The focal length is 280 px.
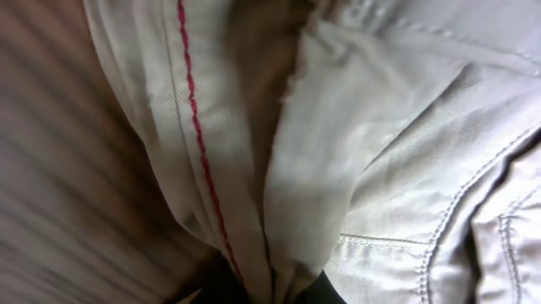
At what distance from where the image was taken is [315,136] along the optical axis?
90 mm

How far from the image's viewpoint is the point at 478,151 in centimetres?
11.6

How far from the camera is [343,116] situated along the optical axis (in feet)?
0.306

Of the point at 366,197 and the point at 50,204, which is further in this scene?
the point at 366,197

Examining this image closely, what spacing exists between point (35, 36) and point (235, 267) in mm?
70

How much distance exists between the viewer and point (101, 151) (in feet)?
0.245

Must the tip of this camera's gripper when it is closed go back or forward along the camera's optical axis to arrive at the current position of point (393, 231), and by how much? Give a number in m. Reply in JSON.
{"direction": "forward", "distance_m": 0.023}

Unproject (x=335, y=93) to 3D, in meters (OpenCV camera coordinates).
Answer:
(0.021, -0.020, 0.091)

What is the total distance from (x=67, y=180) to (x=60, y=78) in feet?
0.088

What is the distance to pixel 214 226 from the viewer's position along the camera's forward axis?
0.085m

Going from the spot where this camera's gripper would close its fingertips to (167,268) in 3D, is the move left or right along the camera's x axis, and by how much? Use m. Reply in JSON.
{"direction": "left", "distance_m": 0.036}

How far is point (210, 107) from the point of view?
0.082m

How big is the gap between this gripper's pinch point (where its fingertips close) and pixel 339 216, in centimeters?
2.8

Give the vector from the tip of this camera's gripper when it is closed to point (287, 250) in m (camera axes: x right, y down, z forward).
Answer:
(0.006, -0.005, -0.016)

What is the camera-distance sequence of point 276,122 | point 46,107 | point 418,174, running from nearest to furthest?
1. point 46,107
2. point 276,122
3. point 418,174

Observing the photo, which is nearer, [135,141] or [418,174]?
[135,141]

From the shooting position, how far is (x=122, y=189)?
0.264 ft

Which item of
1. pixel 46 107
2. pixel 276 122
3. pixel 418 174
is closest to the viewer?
pixel 46 107

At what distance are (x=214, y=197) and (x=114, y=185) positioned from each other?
0.094ft

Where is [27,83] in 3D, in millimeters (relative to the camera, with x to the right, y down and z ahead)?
(-56, -16, 63)

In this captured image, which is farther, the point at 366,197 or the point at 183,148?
the point at 366,197

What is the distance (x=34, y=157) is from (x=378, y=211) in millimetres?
113

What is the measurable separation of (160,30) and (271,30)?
0.032 meters

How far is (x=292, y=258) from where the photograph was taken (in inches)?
2.95

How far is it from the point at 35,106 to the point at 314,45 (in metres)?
0.078

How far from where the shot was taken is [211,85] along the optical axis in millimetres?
81

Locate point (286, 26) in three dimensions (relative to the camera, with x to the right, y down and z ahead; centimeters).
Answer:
(0.4, -4.0, 8.6)
